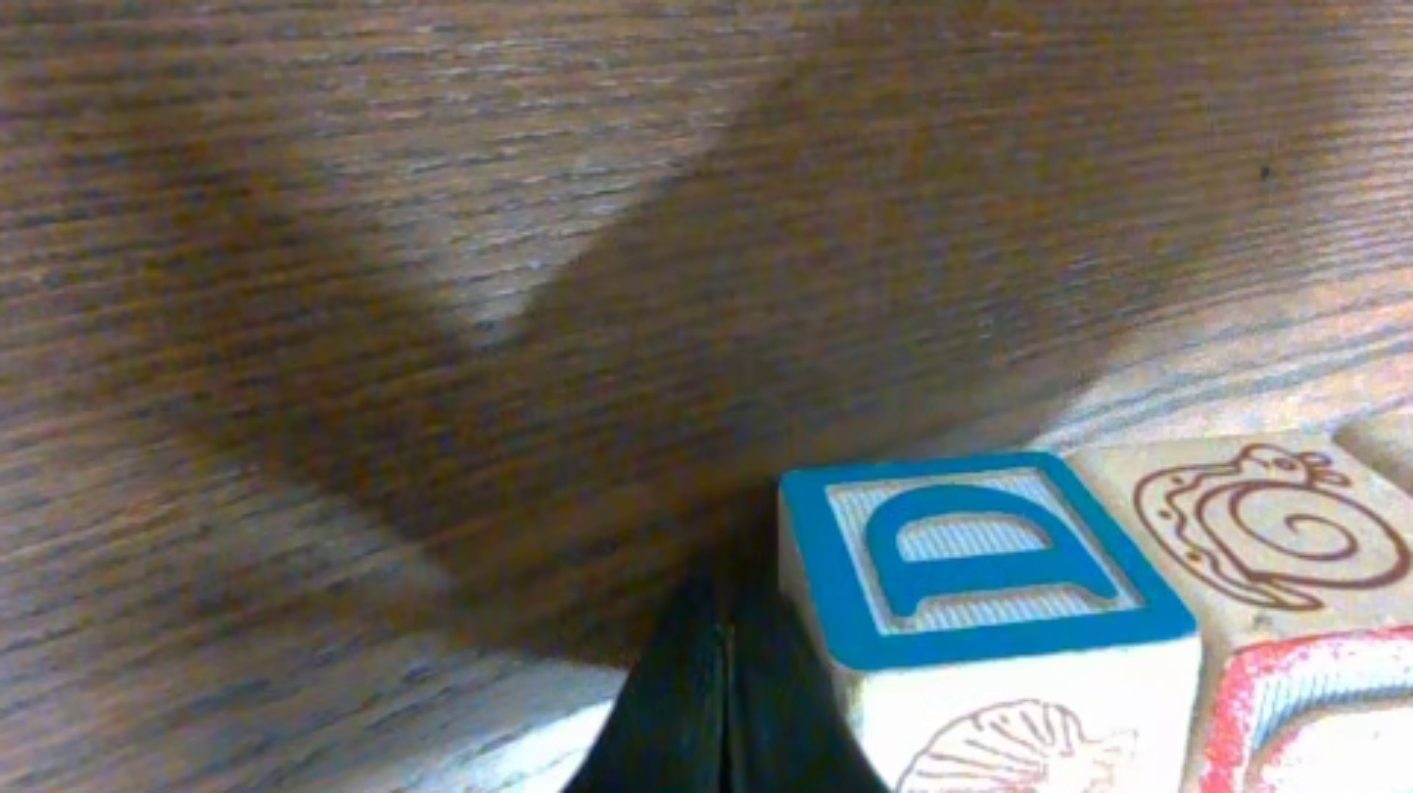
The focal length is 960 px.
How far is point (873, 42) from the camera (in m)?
0.092
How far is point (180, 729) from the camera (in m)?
0.073
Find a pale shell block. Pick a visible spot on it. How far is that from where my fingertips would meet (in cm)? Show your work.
Where the fingertips would meet: pixel (728, 622), depth ≈ 9.5 cm
Pale shell block: pixel (1006, 632), depth ≈ 7.5 cm
Ahead = object depth - fingertip depth = 7.5 - 9.5 = -2.0 cm
Right of the fingertips ≈ 2.2 cm
Down from the fingertips ≈ -0.6 cm
Straight-line distance = sqrt(ahead^2 + right^2 + down^2) = sqrt((-2.0)^2 + 2.2^2 + (-0.6)^2) = 3.0 cm
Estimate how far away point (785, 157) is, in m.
0.090
